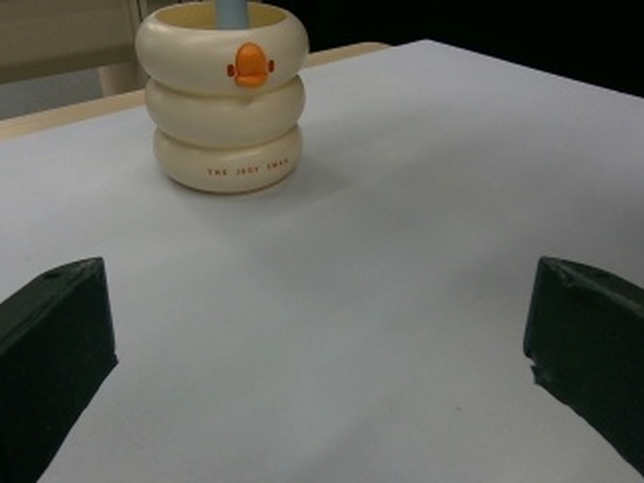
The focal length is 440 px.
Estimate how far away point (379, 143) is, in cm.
35.8
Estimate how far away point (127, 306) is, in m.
0.21
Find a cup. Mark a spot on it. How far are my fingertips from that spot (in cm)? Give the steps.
Where the fingertips would meet: pixel (320, 270), depth ≈ 11.4 cm
Cup: pixel (226, 87), depth ≈ 23.6 cm
Forward = object depth − fingertip depth = 23.6 − 11.4 = 12.2 cm
Right of the fingertips ≈ -4.1 cm
Down from the fingertips ≈ -9.1 cm
Distance = √(forward² + right² + down²) = √(12.2² + (-4.1)² + (-9.1)²) = 15.8 cm
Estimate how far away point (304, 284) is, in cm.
22.9
